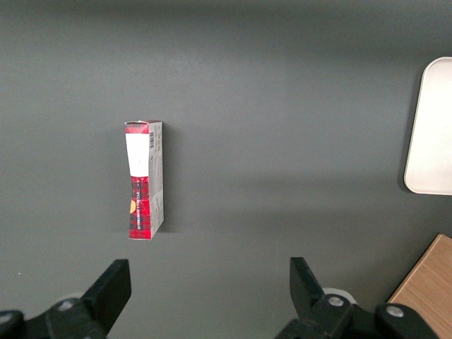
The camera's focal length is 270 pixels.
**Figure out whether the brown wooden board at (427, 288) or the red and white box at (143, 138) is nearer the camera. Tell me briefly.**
The red and white box is the nearer one.

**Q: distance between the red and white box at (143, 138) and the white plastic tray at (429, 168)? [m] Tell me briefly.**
Close to 0.551 meters.

